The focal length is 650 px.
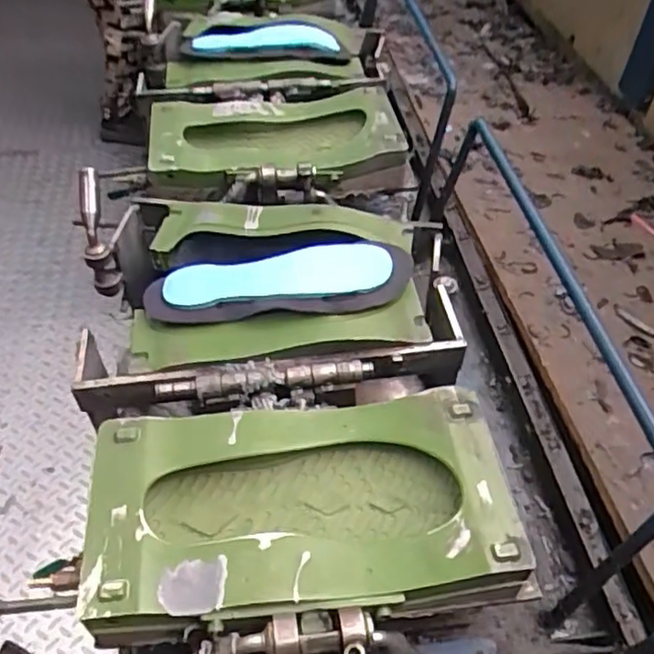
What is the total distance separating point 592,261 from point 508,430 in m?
0.39

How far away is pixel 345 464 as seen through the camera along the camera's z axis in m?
0.62

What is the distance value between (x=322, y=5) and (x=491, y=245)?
62.8 cm

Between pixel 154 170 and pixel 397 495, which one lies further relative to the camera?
pixel 154 170

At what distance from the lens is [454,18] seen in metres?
1.89

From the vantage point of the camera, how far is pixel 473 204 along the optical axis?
1.11 m

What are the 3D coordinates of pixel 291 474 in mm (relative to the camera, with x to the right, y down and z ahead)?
(-34, 141, 614)

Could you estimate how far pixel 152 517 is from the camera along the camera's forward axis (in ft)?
1.84

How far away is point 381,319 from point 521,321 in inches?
12.17

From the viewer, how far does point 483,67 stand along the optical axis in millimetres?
1626

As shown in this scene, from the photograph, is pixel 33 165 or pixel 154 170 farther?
pixel 33 165

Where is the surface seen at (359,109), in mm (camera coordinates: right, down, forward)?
(48, -326, 991)

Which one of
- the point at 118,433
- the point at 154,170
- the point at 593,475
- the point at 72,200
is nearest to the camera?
the point at 118,433

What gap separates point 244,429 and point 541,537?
359 millimetres

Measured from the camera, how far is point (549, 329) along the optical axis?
91.5 cm

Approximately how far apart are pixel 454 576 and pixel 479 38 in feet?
5.33

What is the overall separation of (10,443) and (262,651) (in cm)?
129.8

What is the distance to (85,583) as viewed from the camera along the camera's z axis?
19.58 inches

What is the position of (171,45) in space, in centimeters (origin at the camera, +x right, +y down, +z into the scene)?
(-29.2, -52.8, 123.2)

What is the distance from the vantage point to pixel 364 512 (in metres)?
0.59

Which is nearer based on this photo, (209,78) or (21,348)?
(209,78)

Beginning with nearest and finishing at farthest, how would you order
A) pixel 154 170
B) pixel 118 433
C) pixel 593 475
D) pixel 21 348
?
1. pixel 118 433
2. pixel 593 475
3. pixel 154 170
4. pixel 21 348

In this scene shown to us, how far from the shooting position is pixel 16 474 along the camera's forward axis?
1.48 meters
